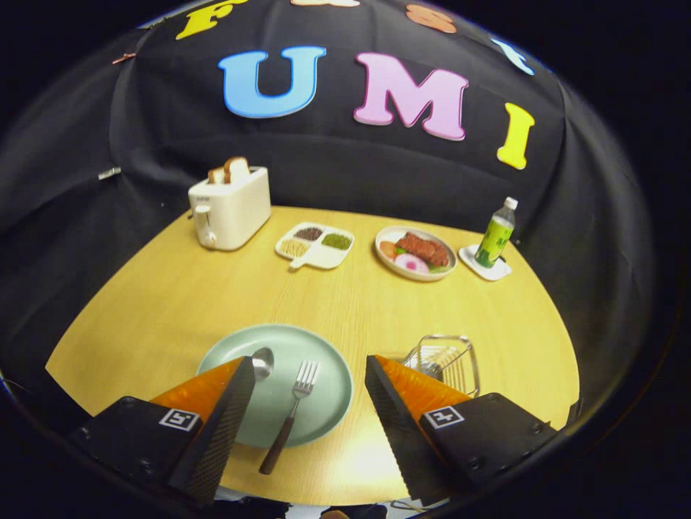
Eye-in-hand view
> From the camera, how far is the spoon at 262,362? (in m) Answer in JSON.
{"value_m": 0.269}
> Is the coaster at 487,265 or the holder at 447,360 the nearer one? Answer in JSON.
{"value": "holder"}
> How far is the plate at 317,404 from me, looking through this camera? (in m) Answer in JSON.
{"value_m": 0.235}
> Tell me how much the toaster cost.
I can't tell what the toaster cost from a photo.
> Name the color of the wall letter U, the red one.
The letter U isn't red; it's blue.
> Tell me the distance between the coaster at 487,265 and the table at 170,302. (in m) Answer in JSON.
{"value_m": 0.704}
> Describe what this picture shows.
A two-fingered gripper reaches over a light wooden table set with a toaster holding bread, a plate with a fork and spoon, a divided dish, a plate of food, a wire basket and a bottle, in front of a black cloth backdrop with colorful letters.
